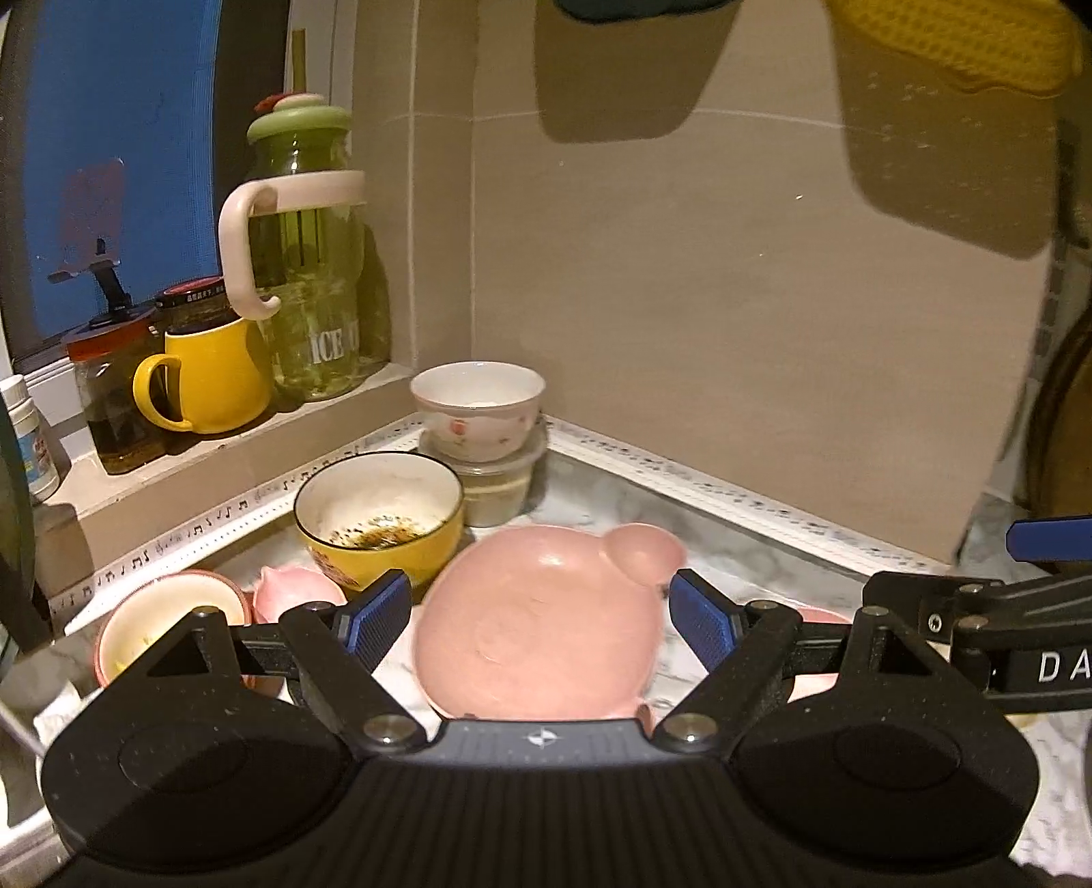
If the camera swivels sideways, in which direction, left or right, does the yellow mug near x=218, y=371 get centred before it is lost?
Left
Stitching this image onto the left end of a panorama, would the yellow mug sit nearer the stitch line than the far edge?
No
